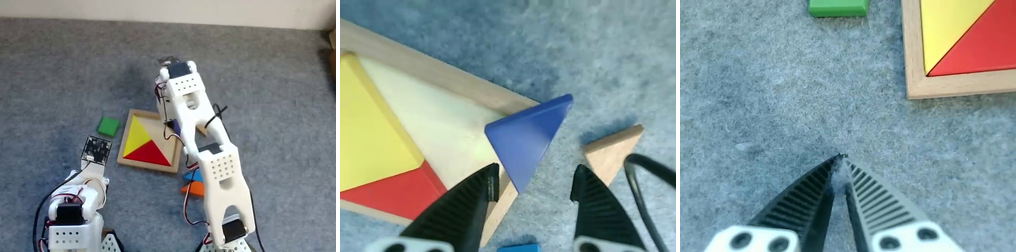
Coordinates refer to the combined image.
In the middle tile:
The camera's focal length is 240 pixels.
Distance from camera: which is greater, the spot at pixel (414, 201) or the spot at pixel (367, 98)?
A) the spot at pixel (414, 201) B) the spot at pixel (367, 98)
A
Tell me the distance from the viewpoint to the wood-coloured triangle near (611, 153).
A) 87 millimetres B) 135 millimetres
B
Need depth of the dark blue triangle near (528, 133) from the camera.
A) 59 millimetres B) 41 millimetres C) 123 millimetres D) 85 millimetres
C
What depth would a depth sensor at the camera report for the spot at pixel (361, 147)?
A) 136 millimetres B) 81 millimetres C) 229 millimetres
A
